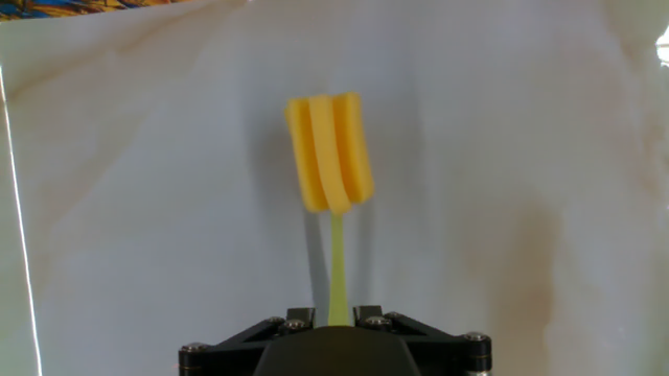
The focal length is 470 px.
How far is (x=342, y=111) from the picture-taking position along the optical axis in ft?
0.932

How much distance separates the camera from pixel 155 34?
32.7 cm

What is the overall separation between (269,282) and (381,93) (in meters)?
0.151

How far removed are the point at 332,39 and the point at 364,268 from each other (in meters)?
0.160

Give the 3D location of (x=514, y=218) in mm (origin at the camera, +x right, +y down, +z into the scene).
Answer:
(121, 16, 324)

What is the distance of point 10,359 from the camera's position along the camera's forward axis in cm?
31.8

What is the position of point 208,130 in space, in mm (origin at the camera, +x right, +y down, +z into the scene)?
(-89, -45, 325)

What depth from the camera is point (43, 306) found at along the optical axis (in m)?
0.320

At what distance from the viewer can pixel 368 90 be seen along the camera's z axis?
327 mm

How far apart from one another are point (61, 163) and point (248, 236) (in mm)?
137

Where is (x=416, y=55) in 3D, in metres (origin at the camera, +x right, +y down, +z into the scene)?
(0.054, -0.096, 0.328)

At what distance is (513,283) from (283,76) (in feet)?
0.695

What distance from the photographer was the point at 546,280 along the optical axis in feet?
1.057

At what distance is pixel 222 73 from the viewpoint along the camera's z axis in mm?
327

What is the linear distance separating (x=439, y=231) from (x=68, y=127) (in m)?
0.264

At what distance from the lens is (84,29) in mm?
327

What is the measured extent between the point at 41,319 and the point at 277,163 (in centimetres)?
19.1

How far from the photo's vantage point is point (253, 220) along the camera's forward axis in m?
0.323
